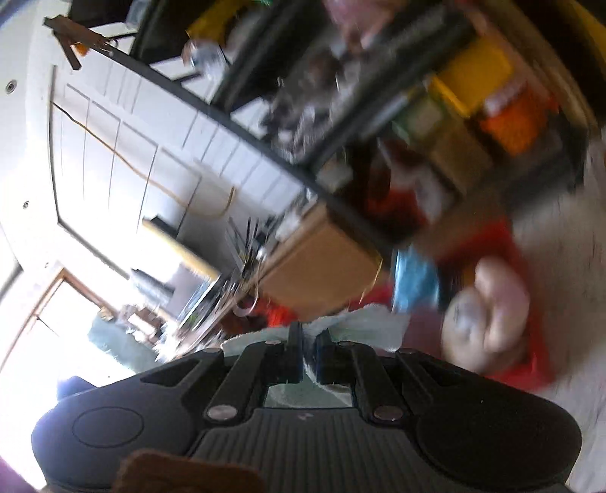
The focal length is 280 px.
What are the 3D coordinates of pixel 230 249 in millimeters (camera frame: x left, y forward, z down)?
(363, 1332, -67)

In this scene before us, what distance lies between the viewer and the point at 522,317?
174mm

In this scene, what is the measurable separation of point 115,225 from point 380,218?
5.710ft

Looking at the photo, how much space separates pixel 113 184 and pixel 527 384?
72.95 inches

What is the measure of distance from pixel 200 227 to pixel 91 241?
1.45 m

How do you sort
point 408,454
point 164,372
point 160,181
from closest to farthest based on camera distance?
point 408,454 < point 164,372 < point 160,181

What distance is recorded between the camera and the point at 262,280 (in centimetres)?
94.2

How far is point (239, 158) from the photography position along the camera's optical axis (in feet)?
3.32

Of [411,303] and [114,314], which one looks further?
[114,314]

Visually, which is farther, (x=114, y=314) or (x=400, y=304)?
(x=114, y=314)

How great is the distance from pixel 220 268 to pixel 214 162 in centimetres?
55.0

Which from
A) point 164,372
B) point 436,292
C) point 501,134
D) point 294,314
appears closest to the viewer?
point 164,372

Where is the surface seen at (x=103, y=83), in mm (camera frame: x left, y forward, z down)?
(918, 830, -817)

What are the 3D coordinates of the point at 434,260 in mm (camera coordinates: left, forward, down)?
(-166, 336, -3)

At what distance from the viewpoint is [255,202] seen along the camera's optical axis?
47.96 inches

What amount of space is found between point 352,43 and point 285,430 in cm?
57.9

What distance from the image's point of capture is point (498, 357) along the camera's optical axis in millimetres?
202

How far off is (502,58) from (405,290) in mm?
548

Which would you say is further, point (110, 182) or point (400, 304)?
point (110, 182)

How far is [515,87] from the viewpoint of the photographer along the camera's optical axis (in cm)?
41.9

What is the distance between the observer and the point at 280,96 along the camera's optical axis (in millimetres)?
523

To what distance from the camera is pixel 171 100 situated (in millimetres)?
871

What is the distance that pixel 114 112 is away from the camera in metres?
1.01
